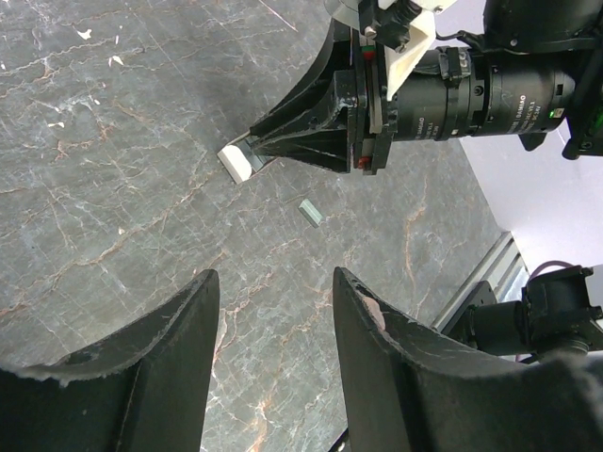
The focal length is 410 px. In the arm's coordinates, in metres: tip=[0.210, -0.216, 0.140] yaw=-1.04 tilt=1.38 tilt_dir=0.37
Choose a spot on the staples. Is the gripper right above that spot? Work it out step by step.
Staples: pixel (309, 211)
Where the gripper would land: (133, 332)
Error right in the image: about 0.148 m
Error up in the image: about 0.130 m
Image right, in the arm's axes = (cos(yaw), sin(yaw)) = (cos(-1.04), sin(-1.04)) = (0.506, -0.862)
Image up, in the arm's axes = (-sin(yaw), cos(yaw)) = (0.862, 0.506)
Move = error right * image right + error up * image up = 0.148 * (0.506, -0.862) + 0.130 * (0.862, 0.506) = (0.187, -0.062) m
Goal = tip + move = (0.210, -0.216) + (0.187, -0.062) = (0.397, -0.278) m
Distance to move = sqrt(0.187^2 + (-0.062)^2) = 0.197 m
Lined up (within 0.02 m)? 0.197 >= 0.02, so no
